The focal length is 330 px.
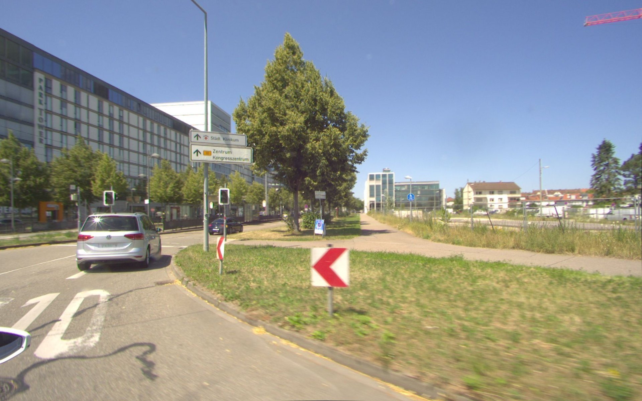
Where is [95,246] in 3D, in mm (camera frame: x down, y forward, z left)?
(1000, 8494, 5858)

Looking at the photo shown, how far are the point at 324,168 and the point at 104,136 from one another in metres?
65.1

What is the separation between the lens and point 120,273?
29.3ft

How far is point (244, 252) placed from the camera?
13523 millimetres

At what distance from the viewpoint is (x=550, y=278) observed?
743cm

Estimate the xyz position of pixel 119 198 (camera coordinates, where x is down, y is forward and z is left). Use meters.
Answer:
(-0.51, 23.05, 14.15)

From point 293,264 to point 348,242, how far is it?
9.11 meters

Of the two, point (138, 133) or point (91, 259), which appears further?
point (138, 133)

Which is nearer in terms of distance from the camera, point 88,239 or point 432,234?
point 88,239

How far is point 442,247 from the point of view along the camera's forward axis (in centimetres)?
1479

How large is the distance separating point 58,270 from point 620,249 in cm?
1722

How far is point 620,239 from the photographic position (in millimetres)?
10980

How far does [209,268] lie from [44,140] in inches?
2604

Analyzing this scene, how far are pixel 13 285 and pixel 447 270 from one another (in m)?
10.3

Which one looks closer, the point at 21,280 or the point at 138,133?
the point at 21,280

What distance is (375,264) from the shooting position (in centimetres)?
1015

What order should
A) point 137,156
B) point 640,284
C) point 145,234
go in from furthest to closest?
1. point 137,156
2. point 145,234
3. point 640,284

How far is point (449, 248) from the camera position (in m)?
14.3

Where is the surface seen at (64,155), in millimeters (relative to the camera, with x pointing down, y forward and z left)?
(-8851, 59501, 46550)

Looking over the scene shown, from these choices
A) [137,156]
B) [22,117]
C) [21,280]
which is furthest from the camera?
[137,156]

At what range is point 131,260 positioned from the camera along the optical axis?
878 centimetres

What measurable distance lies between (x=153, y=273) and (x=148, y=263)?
2.42m

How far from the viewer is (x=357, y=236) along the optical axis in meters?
22.8
